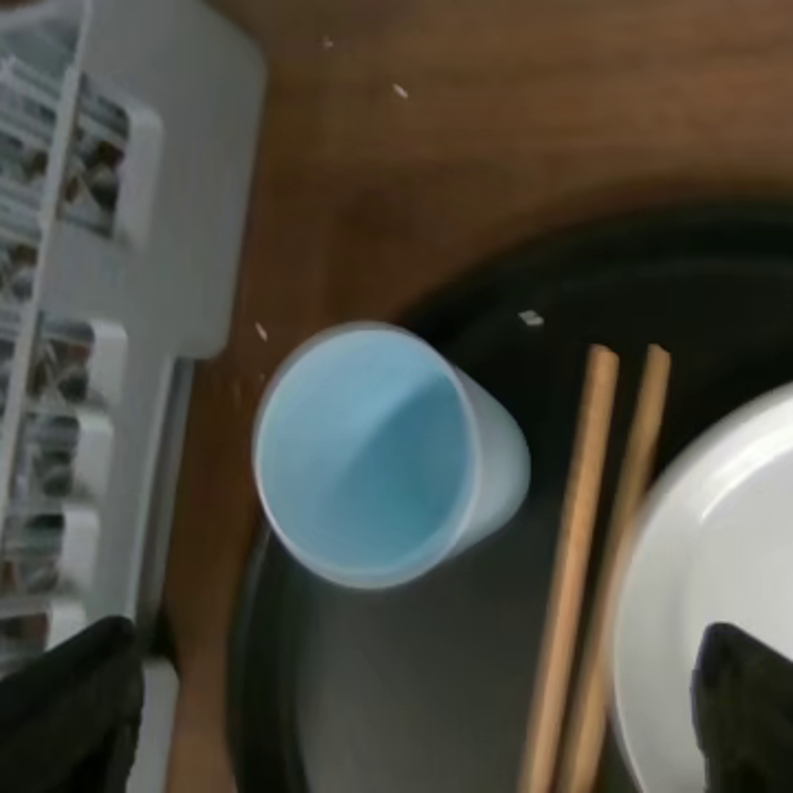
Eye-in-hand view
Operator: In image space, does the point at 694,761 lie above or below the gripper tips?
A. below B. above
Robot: A
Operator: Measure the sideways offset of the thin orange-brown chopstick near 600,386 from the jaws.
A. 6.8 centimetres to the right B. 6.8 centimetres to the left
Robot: A
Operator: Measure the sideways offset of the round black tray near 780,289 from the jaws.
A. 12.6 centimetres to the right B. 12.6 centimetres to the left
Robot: A
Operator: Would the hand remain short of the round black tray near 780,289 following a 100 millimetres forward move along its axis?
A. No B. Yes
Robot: B
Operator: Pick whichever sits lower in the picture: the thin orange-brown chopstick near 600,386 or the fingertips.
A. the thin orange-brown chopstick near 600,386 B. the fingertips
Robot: B
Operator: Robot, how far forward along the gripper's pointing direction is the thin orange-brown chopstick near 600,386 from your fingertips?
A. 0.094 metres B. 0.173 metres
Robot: B
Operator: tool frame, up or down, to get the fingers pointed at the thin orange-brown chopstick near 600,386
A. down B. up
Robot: A
